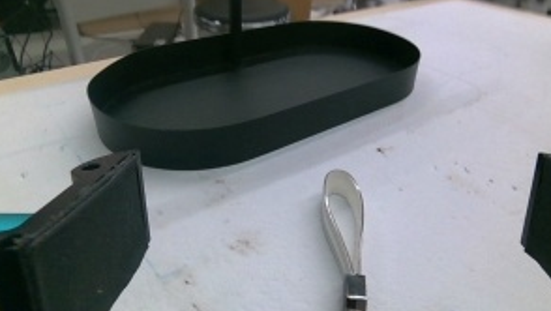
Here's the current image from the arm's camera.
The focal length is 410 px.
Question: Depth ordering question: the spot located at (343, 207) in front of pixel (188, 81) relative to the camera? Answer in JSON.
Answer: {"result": true}

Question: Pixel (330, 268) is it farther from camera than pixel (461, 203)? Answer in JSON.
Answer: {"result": false}

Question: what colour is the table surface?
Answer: The table surface is white, with some brownish marks.

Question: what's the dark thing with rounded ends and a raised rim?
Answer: It's a shallow oval tray with a post rising from it.

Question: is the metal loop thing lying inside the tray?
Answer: No, it's on the white tabletop, in front of the tray.

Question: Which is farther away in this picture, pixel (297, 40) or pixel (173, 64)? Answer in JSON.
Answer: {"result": "pixel (297, 40)"}

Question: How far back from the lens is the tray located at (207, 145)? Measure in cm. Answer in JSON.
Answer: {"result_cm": 25.4}

